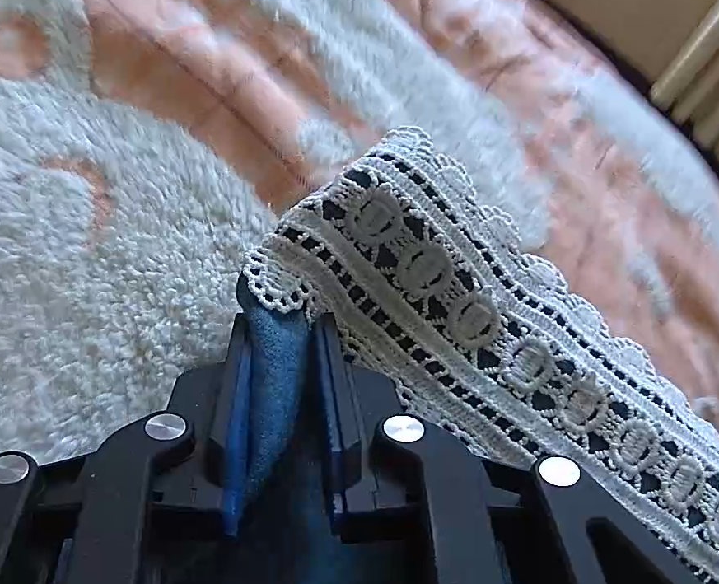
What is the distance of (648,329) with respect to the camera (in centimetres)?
20.2

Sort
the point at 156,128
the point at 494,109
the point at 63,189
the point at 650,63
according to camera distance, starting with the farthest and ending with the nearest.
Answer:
the point at 650,63 > the point at 494,109 > the point at 156,128 > the point at 63,189

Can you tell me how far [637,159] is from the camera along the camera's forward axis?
26.0 centimetres

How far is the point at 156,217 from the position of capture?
145 mm

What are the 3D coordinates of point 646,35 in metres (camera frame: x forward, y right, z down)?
(1.118, 0.833, -0.657)

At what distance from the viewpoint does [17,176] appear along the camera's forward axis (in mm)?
137

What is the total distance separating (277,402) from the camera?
0.352 feet

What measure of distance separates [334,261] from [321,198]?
1.6cm

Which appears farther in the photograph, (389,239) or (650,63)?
(650,63)

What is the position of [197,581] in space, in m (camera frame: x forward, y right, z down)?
(0.097, -0.033, 0.067)

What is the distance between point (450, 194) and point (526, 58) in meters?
0.182

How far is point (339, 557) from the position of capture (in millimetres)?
112

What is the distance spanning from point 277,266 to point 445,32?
0.193 metres

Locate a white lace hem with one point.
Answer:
(495, 335)

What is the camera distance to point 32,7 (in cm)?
16.8

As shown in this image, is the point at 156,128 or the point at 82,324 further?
the point at 156,128

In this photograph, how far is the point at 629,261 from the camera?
215mm

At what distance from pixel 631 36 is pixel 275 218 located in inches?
56.65
